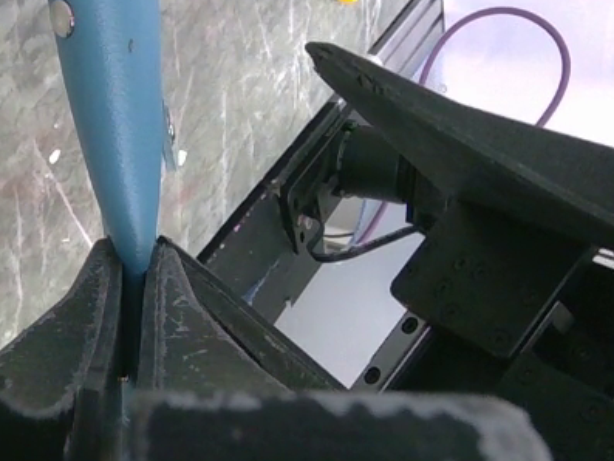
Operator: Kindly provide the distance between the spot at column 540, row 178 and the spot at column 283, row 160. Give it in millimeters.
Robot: 375 mm
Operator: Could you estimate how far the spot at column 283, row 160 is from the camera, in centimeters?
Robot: 53.8 cm
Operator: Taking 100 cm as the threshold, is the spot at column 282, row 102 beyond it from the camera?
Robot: No
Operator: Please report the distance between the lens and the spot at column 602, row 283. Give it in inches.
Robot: 7.9 in
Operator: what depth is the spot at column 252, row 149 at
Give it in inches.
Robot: 19.3 in
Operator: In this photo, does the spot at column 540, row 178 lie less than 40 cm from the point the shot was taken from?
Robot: Yes
